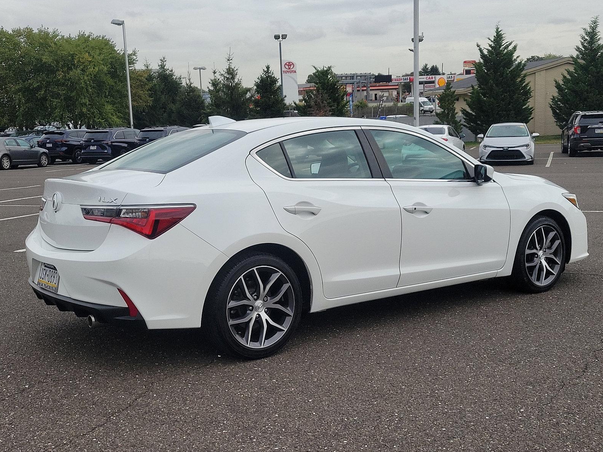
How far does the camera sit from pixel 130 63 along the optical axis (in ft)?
187

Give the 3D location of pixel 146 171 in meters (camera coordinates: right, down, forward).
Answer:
(-1.00, -0.35, 4.34)

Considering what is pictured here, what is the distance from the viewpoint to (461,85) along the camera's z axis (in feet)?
200

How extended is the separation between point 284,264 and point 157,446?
1.49 metres

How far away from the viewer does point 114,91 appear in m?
53.4

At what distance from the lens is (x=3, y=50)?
49285 mm

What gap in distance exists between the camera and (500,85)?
3969cm

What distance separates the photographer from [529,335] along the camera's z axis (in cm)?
468

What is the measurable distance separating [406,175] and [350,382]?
179cm

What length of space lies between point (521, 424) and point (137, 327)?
7.06ft

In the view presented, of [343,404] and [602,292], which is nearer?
[343,404]

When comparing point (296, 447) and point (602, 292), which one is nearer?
point (296, 447)

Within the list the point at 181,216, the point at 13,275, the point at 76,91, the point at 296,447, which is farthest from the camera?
the point at 76,91

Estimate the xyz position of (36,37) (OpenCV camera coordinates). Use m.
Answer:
(-19.54, -13.86, 49.29)

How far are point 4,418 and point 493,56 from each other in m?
39.8

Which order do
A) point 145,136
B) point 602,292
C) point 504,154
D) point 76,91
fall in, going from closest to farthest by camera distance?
point 602,292 → point 504,154 → point 145,136 → point 76,91

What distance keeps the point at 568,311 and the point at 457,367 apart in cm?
166

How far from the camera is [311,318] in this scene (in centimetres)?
526

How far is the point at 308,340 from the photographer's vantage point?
469cm

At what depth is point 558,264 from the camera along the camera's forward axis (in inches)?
232

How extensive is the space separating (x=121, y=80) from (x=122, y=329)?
53896mm

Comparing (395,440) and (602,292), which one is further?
(602,292)

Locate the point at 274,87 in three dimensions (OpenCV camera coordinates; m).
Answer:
(-1.83, -9.28, 44.91)
